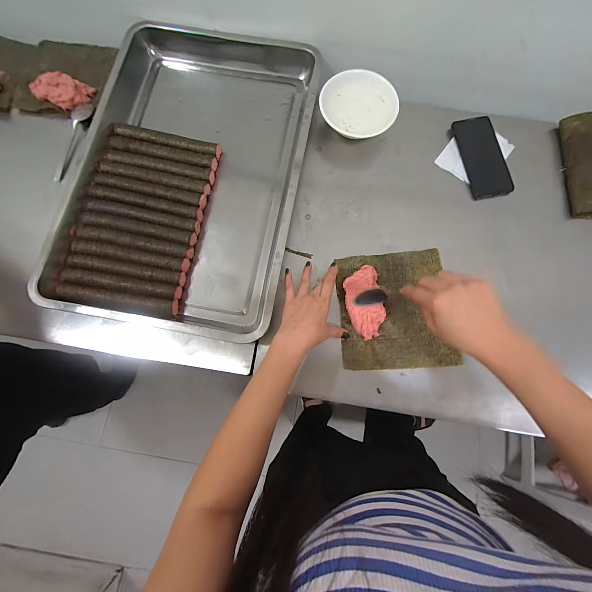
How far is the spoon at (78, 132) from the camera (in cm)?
53.4
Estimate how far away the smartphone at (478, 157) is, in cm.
53.5
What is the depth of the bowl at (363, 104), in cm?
53.4
